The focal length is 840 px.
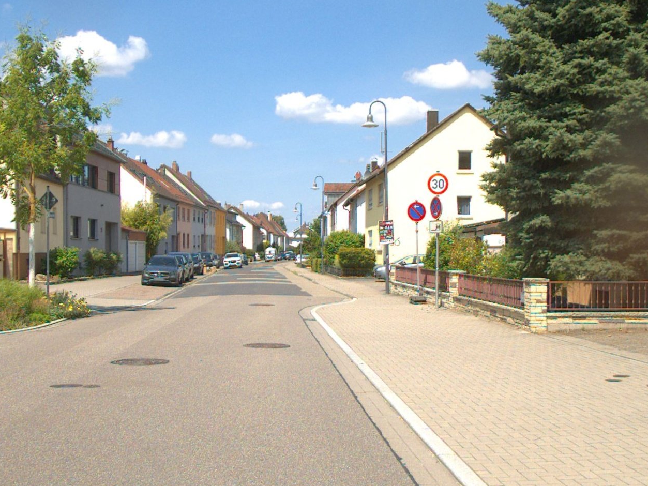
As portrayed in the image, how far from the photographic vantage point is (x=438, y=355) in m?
12.6

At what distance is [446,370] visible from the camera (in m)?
11.1

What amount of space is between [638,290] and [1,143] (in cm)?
1475

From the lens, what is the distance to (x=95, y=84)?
70.2 feet

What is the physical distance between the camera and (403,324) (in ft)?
59.7

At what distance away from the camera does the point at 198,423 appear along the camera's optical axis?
7.67 meters

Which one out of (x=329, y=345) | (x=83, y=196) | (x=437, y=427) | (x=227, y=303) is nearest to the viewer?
(x=437, y=427)

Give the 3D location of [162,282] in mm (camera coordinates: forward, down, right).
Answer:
(40327, 1841, -7870)

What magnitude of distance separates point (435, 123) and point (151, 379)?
1960 inches

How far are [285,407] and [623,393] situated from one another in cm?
371

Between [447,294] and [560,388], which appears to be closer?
[560,388]

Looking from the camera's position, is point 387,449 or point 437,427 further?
point 437,427

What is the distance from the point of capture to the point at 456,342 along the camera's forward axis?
47.7 feet

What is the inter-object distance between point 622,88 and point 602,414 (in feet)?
32.0

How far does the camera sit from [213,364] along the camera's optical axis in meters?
11.6

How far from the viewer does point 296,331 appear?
17068 mm

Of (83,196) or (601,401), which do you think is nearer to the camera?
(601,401)

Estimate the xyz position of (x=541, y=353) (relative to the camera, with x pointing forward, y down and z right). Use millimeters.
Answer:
(12732, 1588, 3268)

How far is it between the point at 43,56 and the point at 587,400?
16.0m

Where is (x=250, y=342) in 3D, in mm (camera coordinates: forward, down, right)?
(14789, 1678, -1305)

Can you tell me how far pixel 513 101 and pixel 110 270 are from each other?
41.3 metres

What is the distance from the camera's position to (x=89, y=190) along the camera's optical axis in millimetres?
52738

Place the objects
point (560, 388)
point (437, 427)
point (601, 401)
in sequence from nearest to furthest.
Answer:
point (437, 427) → point (601, 401) → point (560, 388)
